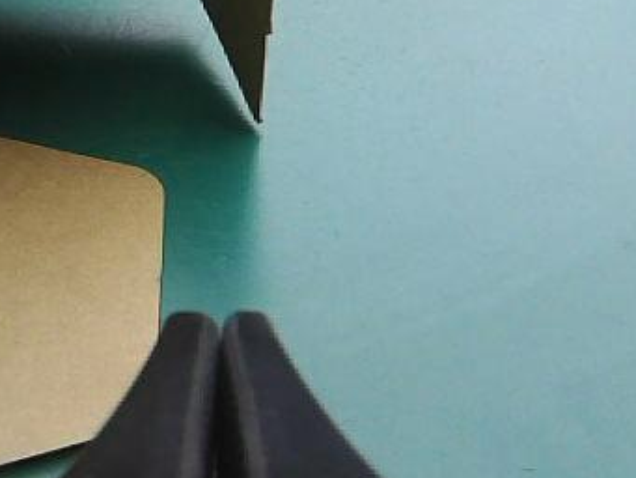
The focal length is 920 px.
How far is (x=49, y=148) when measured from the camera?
0.374 m

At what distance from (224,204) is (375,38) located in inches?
5.41

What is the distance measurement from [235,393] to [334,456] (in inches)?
0.59

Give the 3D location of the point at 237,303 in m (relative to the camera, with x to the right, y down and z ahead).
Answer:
(-0.029, 0.023, 0.332)

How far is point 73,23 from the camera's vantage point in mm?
440

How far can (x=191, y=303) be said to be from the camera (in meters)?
0.330

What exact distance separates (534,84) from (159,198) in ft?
0.615

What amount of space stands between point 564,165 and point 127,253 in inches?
7.35

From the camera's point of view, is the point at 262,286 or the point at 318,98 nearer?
the point at 262,286

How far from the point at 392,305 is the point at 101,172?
0.418ft

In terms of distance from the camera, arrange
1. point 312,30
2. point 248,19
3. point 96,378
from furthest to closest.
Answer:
point 312,30, point 248,19, point 96,378

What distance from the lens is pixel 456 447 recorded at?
306 millimetres

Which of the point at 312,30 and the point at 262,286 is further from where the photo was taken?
the point at 312,30

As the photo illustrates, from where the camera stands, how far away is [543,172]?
39.7cm

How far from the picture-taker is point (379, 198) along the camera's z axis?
0.376 meters

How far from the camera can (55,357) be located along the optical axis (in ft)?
1.008

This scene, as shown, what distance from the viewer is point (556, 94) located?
17.11 inches

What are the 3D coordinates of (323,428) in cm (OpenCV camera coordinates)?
(0.0, 1.8, 9.3)

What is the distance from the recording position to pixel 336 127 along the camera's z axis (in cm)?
40.3

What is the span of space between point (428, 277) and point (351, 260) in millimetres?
28

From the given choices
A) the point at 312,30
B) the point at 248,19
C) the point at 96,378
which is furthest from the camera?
the point at 312,30

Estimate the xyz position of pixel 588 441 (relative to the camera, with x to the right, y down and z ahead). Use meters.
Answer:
(0.084, 0.063, 0.314)

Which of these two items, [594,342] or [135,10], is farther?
[135,10]
